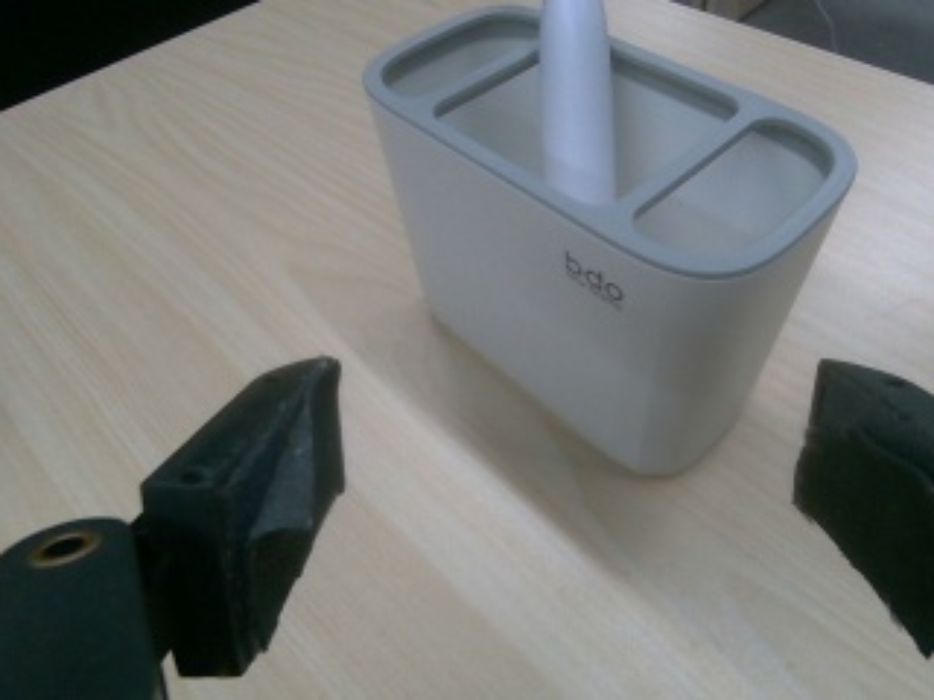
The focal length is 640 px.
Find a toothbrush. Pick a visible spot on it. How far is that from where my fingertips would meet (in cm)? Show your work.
Where the fingertips would meet: pixel (562, 386), depth ≈ 11.2 cm
Toothbrush: pixel (576, 51), depth ≈ 20.0 cm
Ahead = object depth - fingertip depth = 20.0 - 11.2 = 8.8 cm
Right of the fingertips ≈ 1.1 cm
Down from the fingertips ≈ -10.1 cm
Total distance = sqrt(ahead^2 + right^2 + down^2) = sqrt(8.8^2 + 1.1^2 + (-10.1)^2) = 13.4 cm
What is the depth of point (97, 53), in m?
0.537
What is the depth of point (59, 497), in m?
0.246
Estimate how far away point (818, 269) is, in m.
0.299
